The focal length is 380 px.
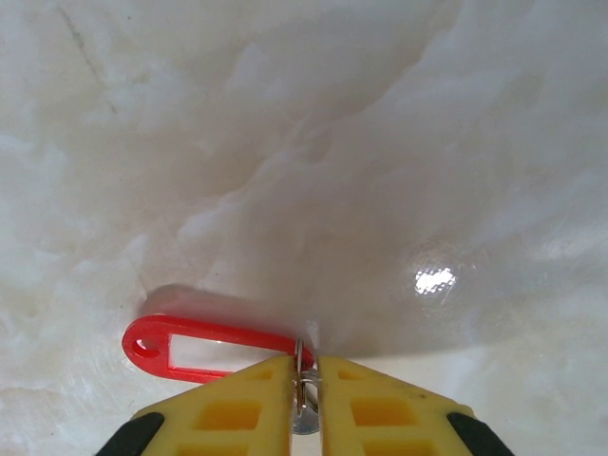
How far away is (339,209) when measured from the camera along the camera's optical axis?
0.086m

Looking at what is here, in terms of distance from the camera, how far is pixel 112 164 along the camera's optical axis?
0.277 ft

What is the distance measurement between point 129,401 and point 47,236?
5.3 cm

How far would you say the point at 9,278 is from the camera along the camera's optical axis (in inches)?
3.77

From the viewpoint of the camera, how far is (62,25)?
0.075 meters

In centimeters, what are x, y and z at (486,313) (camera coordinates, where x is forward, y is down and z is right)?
(9.4, 2.0, 4.6)

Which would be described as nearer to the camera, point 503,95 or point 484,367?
point 503,95

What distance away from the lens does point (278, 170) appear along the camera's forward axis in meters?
0.083

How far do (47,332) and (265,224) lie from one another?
0.227 feet

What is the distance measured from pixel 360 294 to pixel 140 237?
2.19 inches

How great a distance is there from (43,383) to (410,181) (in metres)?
0.116

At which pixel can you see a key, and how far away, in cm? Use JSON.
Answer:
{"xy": [304, 420], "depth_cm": 10.6}

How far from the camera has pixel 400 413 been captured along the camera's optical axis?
7.0 cm

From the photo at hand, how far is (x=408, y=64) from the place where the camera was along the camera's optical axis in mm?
75

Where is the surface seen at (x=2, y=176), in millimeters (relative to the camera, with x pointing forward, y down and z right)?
(86, -13, -71)

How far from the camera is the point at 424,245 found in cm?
8.8

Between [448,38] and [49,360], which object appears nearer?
[448,38]
